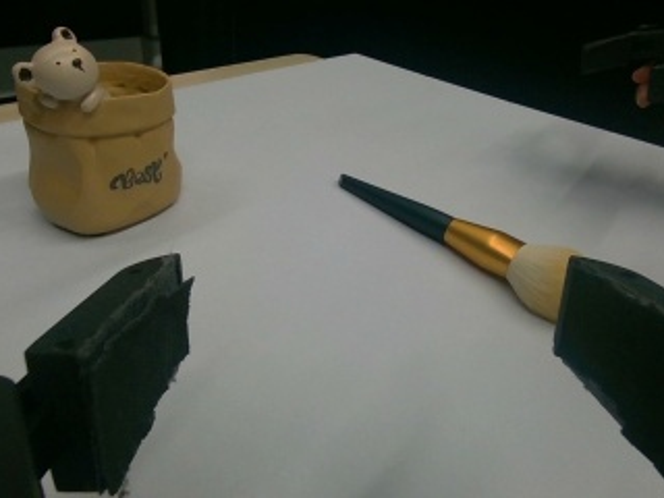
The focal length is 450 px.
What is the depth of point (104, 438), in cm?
6.5
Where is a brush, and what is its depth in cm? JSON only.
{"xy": [457, 237], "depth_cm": 27.7}
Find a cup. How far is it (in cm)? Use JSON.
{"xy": [102, 146], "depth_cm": 23.0}
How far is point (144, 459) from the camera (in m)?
0.157
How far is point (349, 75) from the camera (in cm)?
59.0
